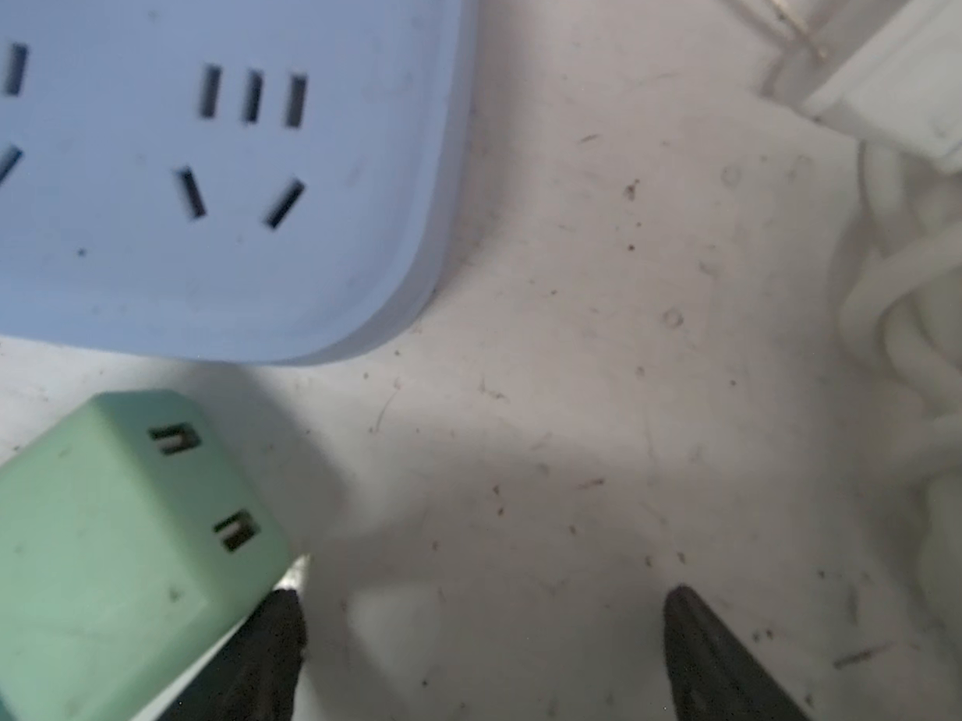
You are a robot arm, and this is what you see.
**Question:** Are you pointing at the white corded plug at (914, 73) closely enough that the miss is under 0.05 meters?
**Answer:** Nope

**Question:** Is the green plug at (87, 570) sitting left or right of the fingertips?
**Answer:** Left, no doubt.

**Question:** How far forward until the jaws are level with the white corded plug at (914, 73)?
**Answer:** 0.028 meters in the pointing direction.

